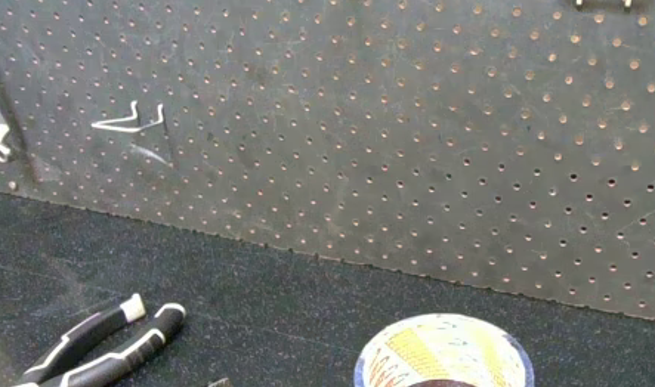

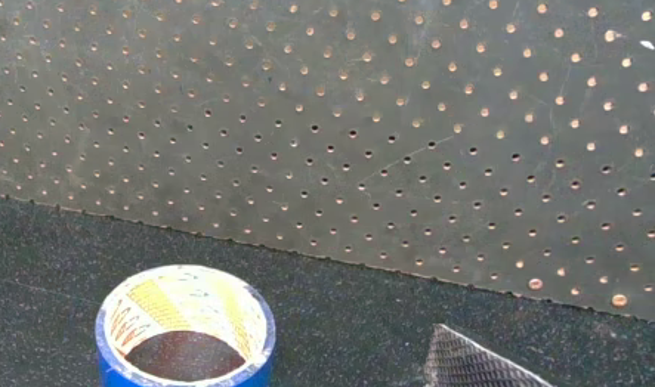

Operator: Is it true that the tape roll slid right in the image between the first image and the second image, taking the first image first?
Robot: no
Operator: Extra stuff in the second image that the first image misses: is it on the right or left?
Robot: right
